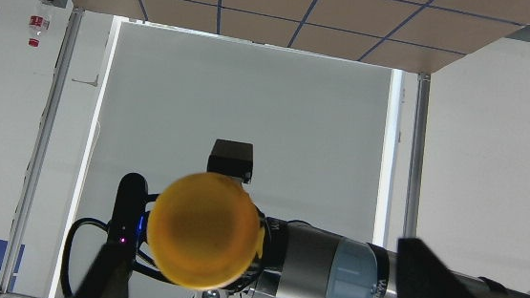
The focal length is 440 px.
Q: How far should you strafe to line up with the cap near (203, 223)?
A: left: 2.0 cm
Q: How far above or below the gripper's pointing line does the cap near (203, 223) sit in the in-hand camera?
A: up: 1.2 cm
